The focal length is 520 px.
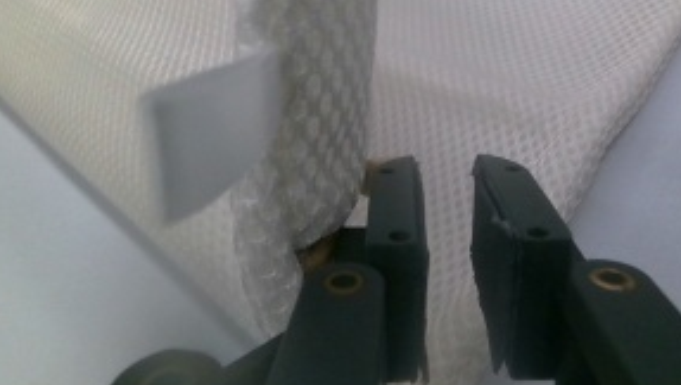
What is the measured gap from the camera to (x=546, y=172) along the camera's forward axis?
0.504 feet

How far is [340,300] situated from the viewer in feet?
0.221

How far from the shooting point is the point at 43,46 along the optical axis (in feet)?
0.852

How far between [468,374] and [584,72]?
0.117m

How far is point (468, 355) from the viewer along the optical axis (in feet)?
0.380

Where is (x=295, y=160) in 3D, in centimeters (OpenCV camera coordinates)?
(-0.7, -0.6, 9.0)

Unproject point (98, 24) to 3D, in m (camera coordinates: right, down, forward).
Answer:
(-0.114, -0.080, 0.254)

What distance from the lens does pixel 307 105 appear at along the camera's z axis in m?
0.087

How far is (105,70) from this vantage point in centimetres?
23.7

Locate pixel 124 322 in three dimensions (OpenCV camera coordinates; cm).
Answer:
(-7.0, 4.2, 18.1)

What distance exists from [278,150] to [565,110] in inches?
4.62

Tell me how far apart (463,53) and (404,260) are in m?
0.137

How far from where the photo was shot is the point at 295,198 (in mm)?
92

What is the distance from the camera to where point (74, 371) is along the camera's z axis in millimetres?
175

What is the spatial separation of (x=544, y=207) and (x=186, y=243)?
0.137 meters

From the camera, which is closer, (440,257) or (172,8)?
(440,257)

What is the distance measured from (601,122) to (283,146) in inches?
4.74

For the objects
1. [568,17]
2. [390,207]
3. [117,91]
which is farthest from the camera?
[117,91]

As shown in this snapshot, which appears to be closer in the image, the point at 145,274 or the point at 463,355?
the point at 463,355

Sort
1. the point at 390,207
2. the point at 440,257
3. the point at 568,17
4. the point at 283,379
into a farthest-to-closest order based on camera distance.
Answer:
1. the point at 568,17
2. the point at 440,257
3. the point at 390,207
4. the point at 283,379

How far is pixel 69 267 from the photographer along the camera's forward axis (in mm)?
204

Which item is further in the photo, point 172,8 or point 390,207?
point 172,8

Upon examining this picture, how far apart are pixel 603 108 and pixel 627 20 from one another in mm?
46
